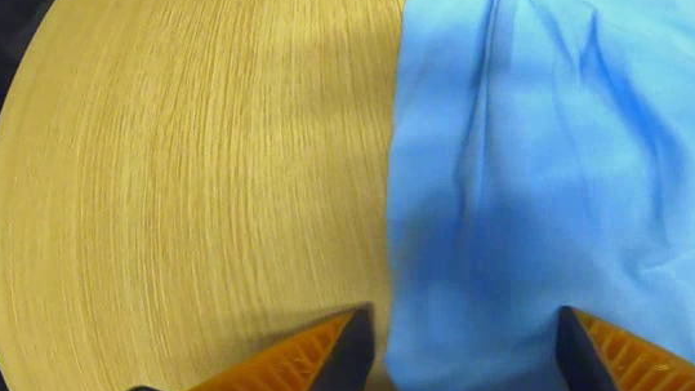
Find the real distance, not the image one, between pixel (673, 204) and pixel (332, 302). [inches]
5.7
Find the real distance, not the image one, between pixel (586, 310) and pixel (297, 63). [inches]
7.5
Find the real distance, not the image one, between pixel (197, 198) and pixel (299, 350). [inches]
4.3
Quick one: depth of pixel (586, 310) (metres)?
0.125
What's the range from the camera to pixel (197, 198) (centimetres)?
20.3
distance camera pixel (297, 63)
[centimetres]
21.0
